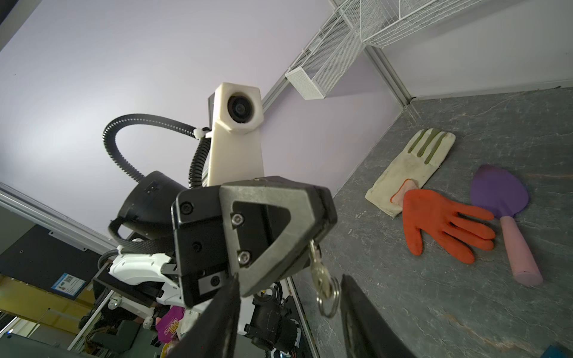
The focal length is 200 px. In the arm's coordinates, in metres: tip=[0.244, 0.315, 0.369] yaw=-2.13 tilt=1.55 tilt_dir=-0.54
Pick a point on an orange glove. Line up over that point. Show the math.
Orange glove: at (443, 226)
Where the gripper would land: below the image
Error right in the image ≈ 0.081 m
Error up in the image ≈ 0.229 m
Image right, in the arm's axes = (cos(yaw), sin(yaw)) = (cos(-2.13), sin(-2.13)) = (-0.531, -0.848)
Image up, in the arm's axes = (-sin(yaw), cos(yaw)) = (0.848, -0.531)
Move = error right × image right + error up × image up = 0.081 × (-0.531, -0.848) + 0.229 × (0.848, -0.531) = (0.151, -0.190) m
Goal = tip + move = (0.244, 0.315) + (0.151, -0.190) = (0.395, 0.125) m
Distance to move = √(0.151² + (-0.190)²) = 0.243 m
Already lined up (within 0.02 m)? 0.243 ≥ 0.02, so no
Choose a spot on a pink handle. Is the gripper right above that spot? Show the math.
Pink handle: at (520, 254)
Where the gripper would land: below the image
Error right in the image ≈ 0.129 m
Error up in the image ≈ 0.131 m
Image right, in the arm's axes = (cos(yaw), sin(yaw)) = (cos(-2.13), sin(-2.13)) = (-0.531, -0.848)
Image up, in the arm's axes = (-sin(yaw), cos(yaw)) = (0.848, -0.531)
Move = error right × image right + error up × image up = 0.129 × (-0.531, -0.848) + 0.131 × (0.848, -0.531) = (0.043, -0.179) m
Goal = tip + move = (0.244, 0.315) + (0.043, -0.179) = (0.287, 0.136) m
Distance to move = √(0.043² + (-0.179)²) = 0.184 m
Lined up (within 0.02 m)? 0.184 ≥ 0.02, so no
